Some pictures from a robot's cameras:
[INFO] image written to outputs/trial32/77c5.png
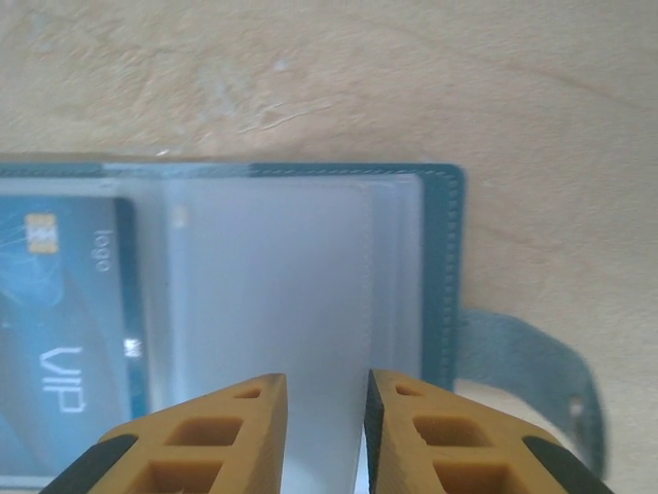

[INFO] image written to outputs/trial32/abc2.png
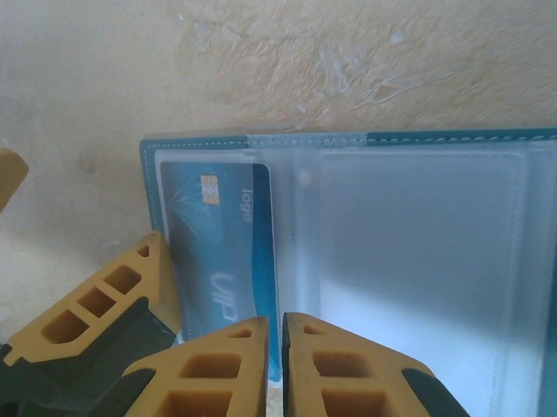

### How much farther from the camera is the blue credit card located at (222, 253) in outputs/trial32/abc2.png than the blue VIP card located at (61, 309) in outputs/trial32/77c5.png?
0.9 inches

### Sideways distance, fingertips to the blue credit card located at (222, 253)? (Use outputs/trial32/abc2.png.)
left by 0.9 inches

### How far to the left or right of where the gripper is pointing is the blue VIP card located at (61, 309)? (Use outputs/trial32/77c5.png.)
left by 3.1 inches

